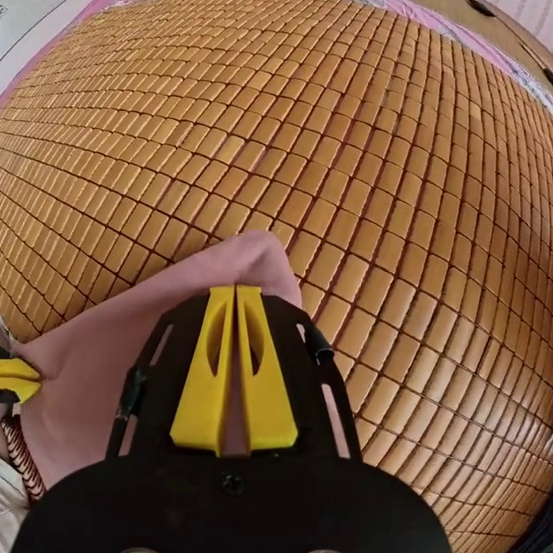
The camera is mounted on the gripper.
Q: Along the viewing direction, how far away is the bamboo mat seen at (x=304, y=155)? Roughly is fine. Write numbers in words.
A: Two hundred seventy-one millimetres
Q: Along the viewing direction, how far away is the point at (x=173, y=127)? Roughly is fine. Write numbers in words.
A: Two hundred eighty-seven millimetres
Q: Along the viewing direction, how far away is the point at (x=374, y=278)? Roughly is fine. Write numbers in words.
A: Two hundred thirty-nine millimetres
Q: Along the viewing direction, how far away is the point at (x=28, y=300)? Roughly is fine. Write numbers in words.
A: Two hundred forty-two millimetres
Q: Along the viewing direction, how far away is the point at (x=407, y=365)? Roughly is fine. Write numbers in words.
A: Two hundred twenty millimetres
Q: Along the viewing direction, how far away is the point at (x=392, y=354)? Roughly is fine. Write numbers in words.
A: Two hundred twenty-four millimetres
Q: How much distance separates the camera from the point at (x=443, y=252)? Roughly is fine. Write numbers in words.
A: Two hundred forty-one millimetres
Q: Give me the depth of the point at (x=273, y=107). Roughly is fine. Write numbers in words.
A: Two hundred eighty-eight millimetres
